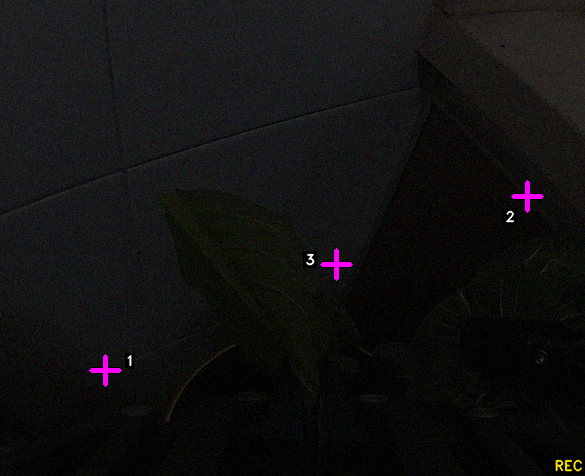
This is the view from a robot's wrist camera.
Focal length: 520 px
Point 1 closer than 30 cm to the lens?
no

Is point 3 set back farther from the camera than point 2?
yes

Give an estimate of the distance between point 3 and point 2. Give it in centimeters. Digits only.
23.6

